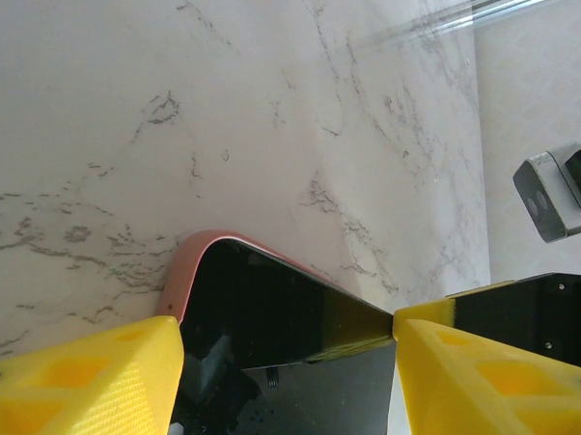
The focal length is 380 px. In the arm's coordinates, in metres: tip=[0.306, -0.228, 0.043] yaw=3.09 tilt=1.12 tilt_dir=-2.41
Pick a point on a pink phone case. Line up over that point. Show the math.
Pink phone case: pixel (184, 272)
Where the gripper would land: (217, 330)
Error right in the picture ~ -0.012 m
Error up in the picture ~ 0.015 m
Picture right, in the arm's axes = (cos(yaw), sin(yaw)) = (cos(3.09), sin(3.09)) = (-0.999, 0.052)
Picture up, in the arm's axes = (-sin(yaw), cos(yaw)) = (-0.052, -0.999)
Move = error right * picture right + error up * picture up = -0.012 * (-0.999, 0.052) + 0.015 * (-0.052, -0.999) = (0.011, -0.016) m
New position = tip + move = (0.306, -0.228) + (0.011, -0.016) = (0.317, -0.244) m
Distance to move = sqrt(0.011**2 + (-0.016)**2) = 0.019 m
Lined up already (within 0.02 m)? 0.019 < 0.02, so yes
